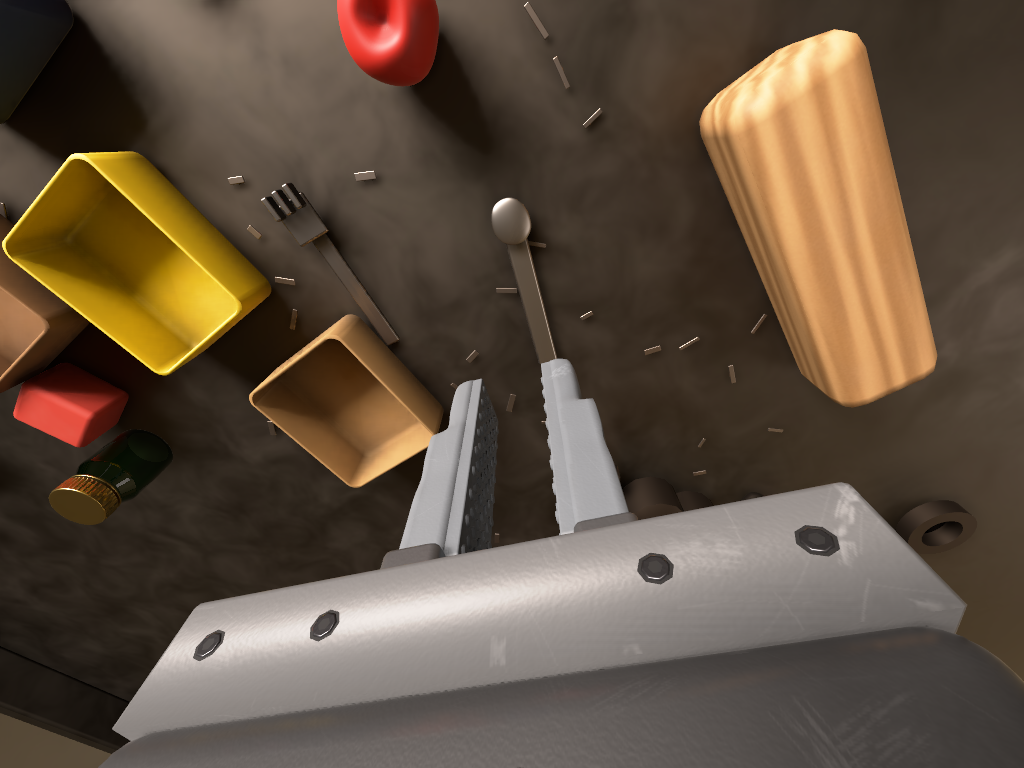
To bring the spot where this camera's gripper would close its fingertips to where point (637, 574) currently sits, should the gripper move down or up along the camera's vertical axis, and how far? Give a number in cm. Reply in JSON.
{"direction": "down", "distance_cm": 2.3}

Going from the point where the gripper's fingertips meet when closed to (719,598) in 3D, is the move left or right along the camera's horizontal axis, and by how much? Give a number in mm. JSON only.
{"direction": "right", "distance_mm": 23}

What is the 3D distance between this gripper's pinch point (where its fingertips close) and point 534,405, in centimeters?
26.8

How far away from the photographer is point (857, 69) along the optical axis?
0.23 metres

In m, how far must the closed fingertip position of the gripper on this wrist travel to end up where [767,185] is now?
0.22

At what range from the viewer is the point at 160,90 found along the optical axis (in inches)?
11.53

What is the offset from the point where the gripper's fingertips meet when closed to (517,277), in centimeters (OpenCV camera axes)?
(0.2, -9.2, 19.6)

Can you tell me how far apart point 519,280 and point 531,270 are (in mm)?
13

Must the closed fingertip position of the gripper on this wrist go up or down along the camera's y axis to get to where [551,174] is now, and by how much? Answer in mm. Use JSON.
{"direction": "up", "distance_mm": 160}

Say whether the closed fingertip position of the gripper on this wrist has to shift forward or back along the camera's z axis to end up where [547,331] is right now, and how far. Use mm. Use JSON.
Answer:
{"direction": "forward", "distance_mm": 220}

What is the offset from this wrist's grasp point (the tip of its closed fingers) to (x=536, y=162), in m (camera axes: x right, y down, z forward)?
(0.016, -0.167, 0.159)

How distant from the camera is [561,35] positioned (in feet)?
0.91

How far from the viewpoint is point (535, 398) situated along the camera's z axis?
1.367 ft

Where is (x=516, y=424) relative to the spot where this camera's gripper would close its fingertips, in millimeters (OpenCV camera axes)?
(2, 38, 278)

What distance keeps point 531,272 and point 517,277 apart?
12 mm

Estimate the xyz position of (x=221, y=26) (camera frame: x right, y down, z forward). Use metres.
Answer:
(-0.189, -0.233, 0.275)

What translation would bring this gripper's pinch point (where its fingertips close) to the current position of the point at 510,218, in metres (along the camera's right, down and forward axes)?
(-0.004, -0.129, 0.165)

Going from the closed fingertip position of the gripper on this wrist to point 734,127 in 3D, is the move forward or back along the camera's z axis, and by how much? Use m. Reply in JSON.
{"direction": "forward", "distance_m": 0.092}

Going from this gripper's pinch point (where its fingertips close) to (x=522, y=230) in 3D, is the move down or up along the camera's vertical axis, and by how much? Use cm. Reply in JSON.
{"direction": "up", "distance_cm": 12.1}

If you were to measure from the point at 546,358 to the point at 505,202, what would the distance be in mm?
138
